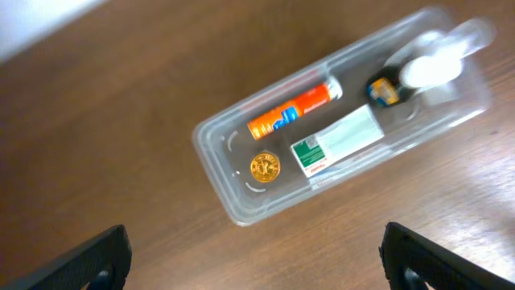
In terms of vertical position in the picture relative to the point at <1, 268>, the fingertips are further up.
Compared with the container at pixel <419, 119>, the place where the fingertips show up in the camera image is lower.
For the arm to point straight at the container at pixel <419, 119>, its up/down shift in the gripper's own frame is 63 mm down.
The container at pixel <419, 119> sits 385 mm from the gripper's fingertips.
